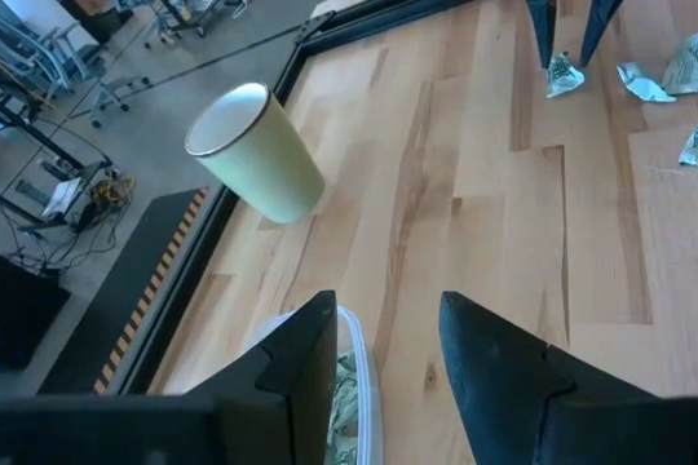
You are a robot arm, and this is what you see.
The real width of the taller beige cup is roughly 3 inches.
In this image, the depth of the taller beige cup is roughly 14 inches.
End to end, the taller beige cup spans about 5 inches.
